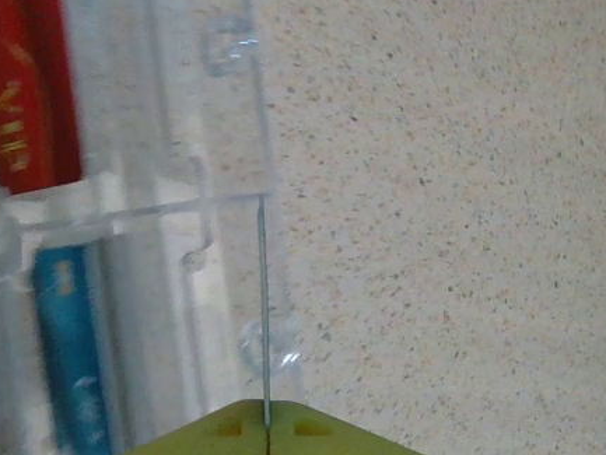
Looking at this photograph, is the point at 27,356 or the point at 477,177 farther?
the point at 477,177

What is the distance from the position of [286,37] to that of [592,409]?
1.101 ft

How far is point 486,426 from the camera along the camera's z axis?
347 mm

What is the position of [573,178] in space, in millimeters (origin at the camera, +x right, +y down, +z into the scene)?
(190, -35, 400)

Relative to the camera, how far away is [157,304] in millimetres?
242

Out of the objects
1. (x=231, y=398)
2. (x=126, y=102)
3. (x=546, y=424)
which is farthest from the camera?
(x=546, y=424)

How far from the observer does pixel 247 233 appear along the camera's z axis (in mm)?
266

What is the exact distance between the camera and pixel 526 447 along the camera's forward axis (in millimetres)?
367

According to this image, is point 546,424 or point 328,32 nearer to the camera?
point 328,32

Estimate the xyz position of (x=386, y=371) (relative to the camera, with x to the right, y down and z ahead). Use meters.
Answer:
(0.046, 0.080, 0.308)

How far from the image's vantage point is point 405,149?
32.0 centimetres

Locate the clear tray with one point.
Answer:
(216,38)

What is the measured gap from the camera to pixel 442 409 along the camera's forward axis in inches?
12.96

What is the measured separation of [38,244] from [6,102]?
50 millimetres

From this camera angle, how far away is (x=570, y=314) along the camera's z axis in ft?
1.29

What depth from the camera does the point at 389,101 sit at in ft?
1.03

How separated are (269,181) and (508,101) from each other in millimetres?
187

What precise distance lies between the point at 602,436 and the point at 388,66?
12.12 inches
